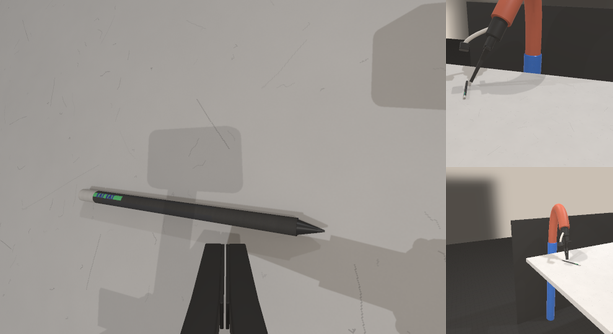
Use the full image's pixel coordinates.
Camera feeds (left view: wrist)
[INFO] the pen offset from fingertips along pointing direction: 0.7 inches
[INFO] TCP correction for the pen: left by 0.4 inches, up by 0.4 inches
